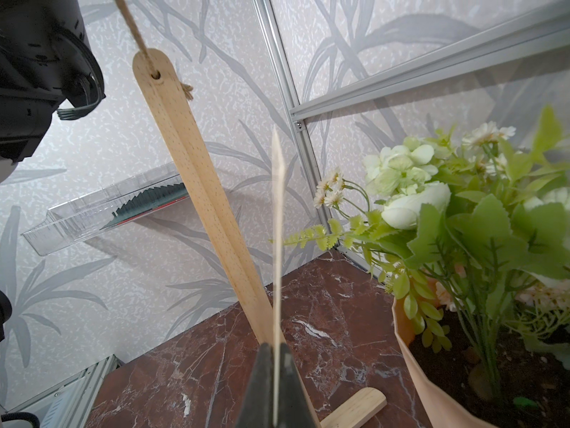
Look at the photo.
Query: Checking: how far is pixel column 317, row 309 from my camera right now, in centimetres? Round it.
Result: Pixel column 317, row 309 sits about 56 cm away.
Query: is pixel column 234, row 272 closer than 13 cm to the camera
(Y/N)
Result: N
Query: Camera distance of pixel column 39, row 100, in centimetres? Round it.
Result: 19 cm, roughly.
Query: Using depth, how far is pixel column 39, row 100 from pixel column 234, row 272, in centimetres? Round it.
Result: roughly 22 cm
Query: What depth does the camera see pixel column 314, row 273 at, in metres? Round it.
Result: Depth: 0.68 m.
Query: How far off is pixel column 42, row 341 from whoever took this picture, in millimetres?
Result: 595 mm.
